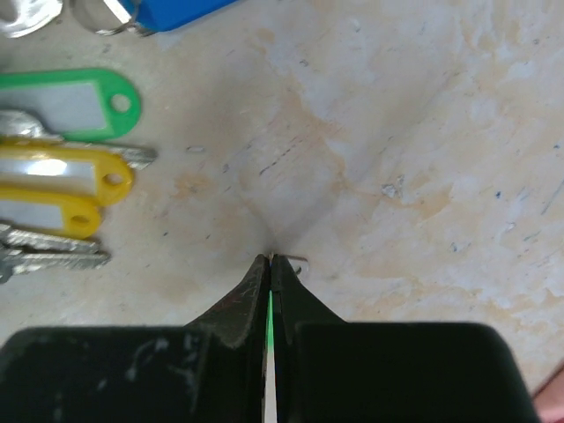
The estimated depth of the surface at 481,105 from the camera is 0.148 metres.
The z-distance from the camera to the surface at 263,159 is 0.134 metres.
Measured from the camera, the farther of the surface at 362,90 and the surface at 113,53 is the surface at 362,90.
